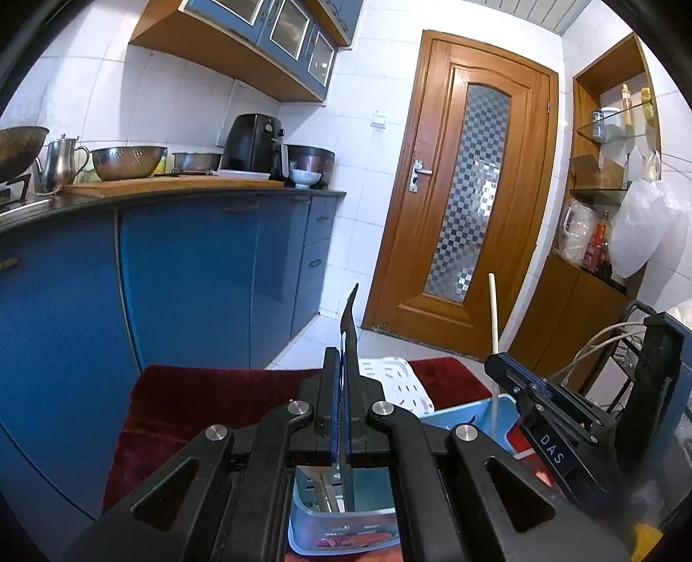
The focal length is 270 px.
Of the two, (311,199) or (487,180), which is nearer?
(311,199)

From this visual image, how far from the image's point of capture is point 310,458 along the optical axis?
2.56 inches

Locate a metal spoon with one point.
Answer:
(349, 324)

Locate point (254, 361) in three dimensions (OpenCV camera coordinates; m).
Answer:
(-0.374, 0.299, 1.015)

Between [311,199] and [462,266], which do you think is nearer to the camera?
[311,199]

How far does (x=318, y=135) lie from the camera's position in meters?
1.38

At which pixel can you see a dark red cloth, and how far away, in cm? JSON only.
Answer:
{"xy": [195, 398], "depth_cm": 28.9}

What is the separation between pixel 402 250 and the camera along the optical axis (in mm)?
1466

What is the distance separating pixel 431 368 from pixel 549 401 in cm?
35.0

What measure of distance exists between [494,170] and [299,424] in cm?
154.9

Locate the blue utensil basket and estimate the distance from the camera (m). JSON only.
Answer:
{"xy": [472, 415], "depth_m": 0.190}

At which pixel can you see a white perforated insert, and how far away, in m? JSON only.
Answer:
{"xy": [389, 376], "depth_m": 0.291}

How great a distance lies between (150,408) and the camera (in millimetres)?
246

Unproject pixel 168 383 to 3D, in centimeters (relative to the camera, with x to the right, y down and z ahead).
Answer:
(-24.9, 13.4, 29.6)

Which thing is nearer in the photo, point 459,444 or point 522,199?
point 459,444

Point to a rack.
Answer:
[627, 346]

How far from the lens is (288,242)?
40.66 inches

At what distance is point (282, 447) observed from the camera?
0.202 ft

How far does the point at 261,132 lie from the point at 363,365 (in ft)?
3.25

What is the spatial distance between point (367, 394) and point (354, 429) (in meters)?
0.02

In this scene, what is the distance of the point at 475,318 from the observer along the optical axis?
146.0 cm

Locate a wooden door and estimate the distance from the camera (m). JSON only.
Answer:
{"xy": [467, 195], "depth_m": 1.277}

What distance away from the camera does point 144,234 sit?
0.39 m
